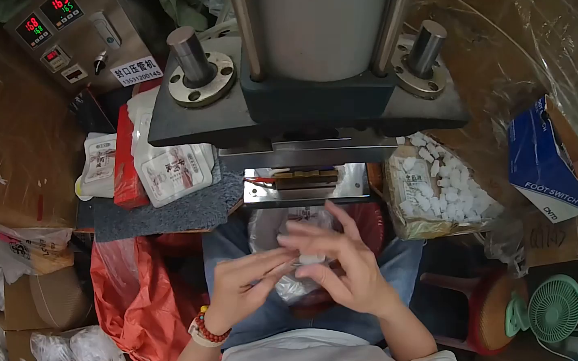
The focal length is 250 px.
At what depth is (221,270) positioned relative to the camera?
10.18 inches

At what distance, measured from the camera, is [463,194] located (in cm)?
37.7

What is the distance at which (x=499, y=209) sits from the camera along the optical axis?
0.316m

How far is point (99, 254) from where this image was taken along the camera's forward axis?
577 mm

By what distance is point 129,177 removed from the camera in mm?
400

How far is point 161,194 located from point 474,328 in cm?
98.0

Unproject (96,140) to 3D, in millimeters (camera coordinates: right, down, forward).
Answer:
(-434, -98, 440)

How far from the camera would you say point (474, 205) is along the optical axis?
35.0 cm

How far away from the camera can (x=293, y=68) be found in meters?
0.127

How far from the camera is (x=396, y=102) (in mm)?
165

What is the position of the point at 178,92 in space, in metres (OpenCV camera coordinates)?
(-0.083, -0.069, 0.169)

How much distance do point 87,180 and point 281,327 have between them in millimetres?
531

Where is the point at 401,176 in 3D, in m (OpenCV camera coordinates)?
(0.198, -0.009, 0.410)

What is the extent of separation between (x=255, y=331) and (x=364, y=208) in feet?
1.414

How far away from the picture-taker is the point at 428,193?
1.300 ft

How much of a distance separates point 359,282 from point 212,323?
0.192 m
